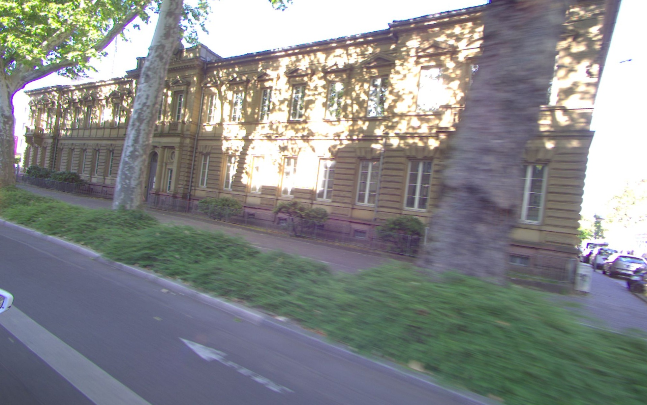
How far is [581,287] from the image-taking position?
10.3m

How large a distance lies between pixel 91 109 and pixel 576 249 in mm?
39246

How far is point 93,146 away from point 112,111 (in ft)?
13.5

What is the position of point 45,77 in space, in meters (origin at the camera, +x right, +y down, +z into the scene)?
(-12.45, -5.73, 14.81)

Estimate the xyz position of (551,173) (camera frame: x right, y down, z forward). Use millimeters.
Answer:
(8485, -1379, 12430)

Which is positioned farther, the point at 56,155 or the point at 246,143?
the point at 56,155

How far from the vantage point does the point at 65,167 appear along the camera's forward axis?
1336 inches

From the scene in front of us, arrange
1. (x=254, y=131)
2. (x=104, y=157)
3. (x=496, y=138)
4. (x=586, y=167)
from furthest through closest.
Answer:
(x=104, y=157) → (x=254, y=131) → (x=586, y=167) → (x=496, y=138)

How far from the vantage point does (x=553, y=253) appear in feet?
40.3

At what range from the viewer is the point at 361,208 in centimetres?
1700

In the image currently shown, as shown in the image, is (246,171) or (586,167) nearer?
(586,167)

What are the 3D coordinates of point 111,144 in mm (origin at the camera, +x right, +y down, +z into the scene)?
(-19026, -5741, 29627)

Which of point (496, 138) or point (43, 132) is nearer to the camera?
point (496, 138)

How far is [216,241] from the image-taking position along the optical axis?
6.82m

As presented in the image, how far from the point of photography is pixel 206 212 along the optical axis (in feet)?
61.6

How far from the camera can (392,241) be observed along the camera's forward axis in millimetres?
13624

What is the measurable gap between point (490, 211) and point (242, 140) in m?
19.2

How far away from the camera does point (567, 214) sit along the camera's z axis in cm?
1210

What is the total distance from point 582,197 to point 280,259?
1207cm

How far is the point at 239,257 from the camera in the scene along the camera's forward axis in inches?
265

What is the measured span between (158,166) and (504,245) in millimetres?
25121

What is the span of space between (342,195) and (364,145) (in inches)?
107

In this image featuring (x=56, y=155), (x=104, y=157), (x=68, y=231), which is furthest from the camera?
(x=56, y=155)
